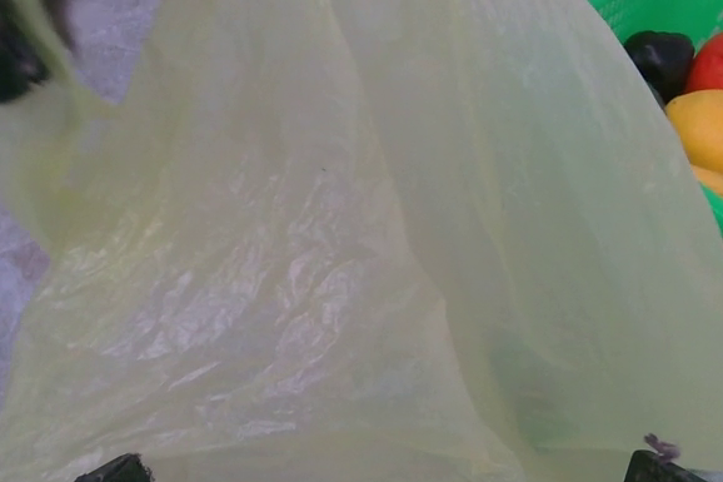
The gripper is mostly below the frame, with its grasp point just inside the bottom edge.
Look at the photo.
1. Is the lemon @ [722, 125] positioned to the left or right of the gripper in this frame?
Right
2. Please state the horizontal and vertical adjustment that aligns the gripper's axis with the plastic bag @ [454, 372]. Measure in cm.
Right 4.0 centimeters, down 8.0 centimeters
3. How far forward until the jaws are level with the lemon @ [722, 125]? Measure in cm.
29.6 centimeters
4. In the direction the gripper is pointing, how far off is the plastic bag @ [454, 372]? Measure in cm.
15.5 centimeters
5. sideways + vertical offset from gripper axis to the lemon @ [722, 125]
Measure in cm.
Right 24.1 centimeters, up 3.4 centimeters
